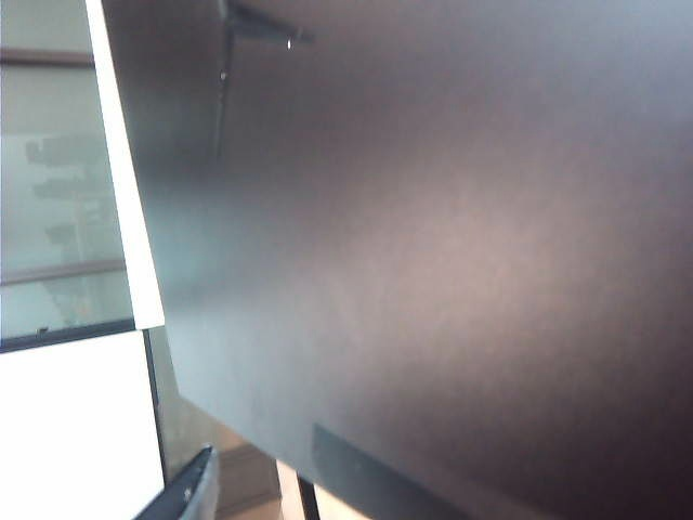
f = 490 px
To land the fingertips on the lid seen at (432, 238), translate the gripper 19 mm right, 53 mm up and 11 mm back.
